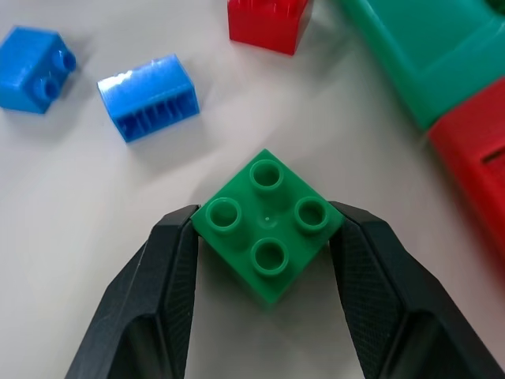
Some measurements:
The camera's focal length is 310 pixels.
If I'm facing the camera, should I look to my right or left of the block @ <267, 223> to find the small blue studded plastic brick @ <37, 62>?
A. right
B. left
A
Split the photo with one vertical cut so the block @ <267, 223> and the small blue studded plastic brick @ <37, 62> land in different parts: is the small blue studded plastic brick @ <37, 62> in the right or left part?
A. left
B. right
A
